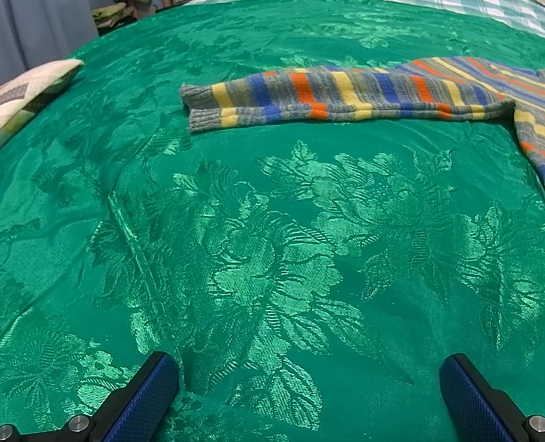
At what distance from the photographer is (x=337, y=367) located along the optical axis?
0.09 m

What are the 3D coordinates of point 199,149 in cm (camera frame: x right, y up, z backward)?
(-4.3, 4.3, -17.8)

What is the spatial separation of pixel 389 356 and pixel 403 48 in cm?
34.5

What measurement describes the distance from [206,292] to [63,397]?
0.07 metres

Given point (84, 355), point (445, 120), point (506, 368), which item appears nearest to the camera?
point (506, 368)

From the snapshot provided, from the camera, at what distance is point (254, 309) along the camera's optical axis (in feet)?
0.34

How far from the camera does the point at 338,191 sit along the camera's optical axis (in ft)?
0.46

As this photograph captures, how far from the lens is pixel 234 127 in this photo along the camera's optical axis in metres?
0.19

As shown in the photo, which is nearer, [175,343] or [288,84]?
[175,343]

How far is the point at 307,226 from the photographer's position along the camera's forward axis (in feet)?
0.42

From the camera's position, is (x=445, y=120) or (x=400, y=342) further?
(x=445, y=120)

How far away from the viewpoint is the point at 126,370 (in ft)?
0.30

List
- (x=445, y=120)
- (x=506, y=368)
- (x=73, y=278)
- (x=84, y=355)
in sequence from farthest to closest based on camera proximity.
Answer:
(x=445, y=120) → (x=73, y=278) → (x=84, y=355) → (x=506, y=368)

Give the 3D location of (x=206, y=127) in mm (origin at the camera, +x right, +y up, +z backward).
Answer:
(-43, 60, -191)

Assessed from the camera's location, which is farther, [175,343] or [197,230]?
[197,230]

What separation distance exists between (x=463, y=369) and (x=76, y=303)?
0.15 metres

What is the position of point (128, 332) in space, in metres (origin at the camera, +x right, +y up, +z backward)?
(-0.055, -0.040, -0.103)

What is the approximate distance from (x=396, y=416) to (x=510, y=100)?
224 millimetres

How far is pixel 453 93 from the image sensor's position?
0.19m

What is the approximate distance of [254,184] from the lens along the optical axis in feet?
0.49

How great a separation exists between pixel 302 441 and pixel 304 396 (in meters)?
0.01

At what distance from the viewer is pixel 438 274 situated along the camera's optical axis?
105 millimetres

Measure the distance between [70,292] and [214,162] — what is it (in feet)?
0.33
